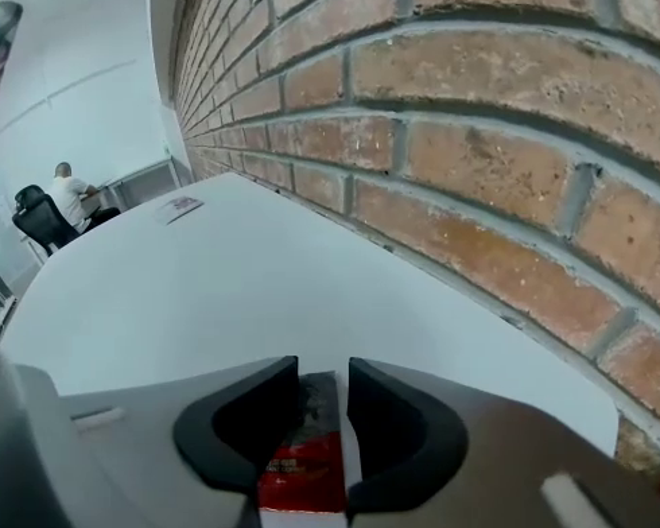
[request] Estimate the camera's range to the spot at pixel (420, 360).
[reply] Measured from the camera, the spot at pixel (420, 360) is 0.110 meters away.
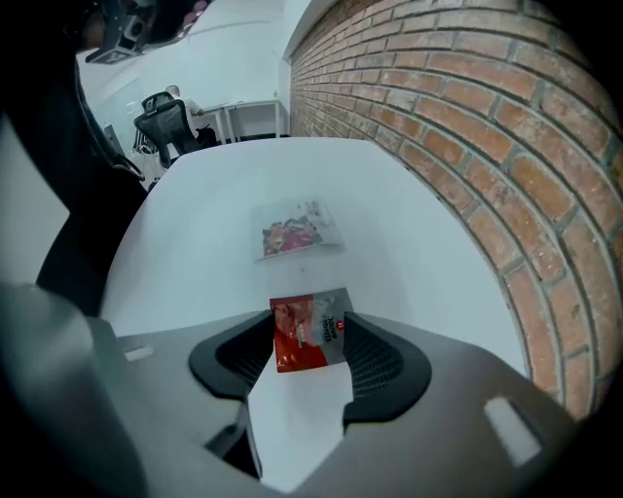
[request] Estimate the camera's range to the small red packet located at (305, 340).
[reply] Measured from the camera, the small red packet located at (305, 340) is 0.097 meters away.
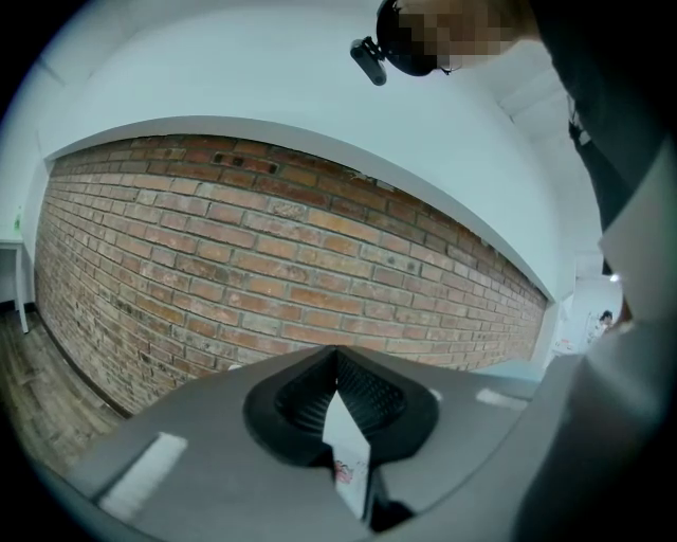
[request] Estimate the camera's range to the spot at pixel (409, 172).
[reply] Measured from the camera, the spot at pixel (409, 172) is 0.356 meters away.
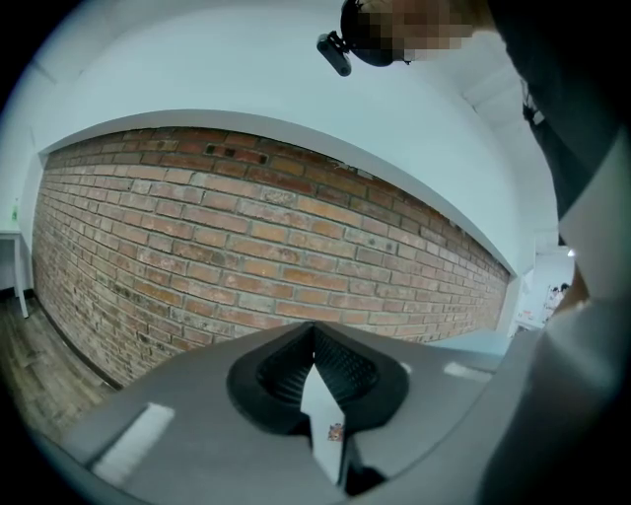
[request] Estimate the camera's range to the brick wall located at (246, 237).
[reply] Measured from the camera, the brick wall located at (246, 237) is 0.420 meters away.
